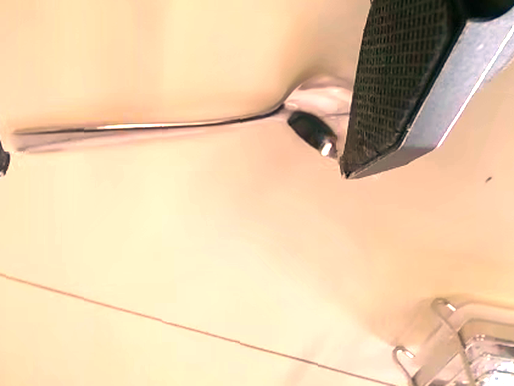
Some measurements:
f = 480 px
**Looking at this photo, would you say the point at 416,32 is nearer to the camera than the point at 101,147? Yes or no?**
Yes.

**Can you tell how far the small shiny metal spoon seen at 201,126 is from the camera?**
Approximately 0.216m.

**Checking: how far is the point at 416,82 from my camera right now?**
Approximately 0.066m.

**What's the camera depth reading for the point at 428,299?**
Approximately 0.301m.

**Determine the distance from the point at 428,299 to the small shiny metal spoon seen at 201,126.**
Approximately 0.184m.

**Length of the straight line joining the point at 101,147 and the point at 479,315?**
Approximately 0.248m.

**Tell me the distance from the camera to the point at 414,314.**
Approximately 0.311m.

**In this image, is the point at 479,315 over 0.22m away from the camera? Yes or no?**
Yes.

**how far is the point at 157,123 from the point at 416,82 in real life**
Approximately 0.165m.

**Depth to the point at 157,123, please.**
Approximately 0.216m.

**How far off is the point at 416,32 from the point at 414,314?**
Approximately 0.277m.

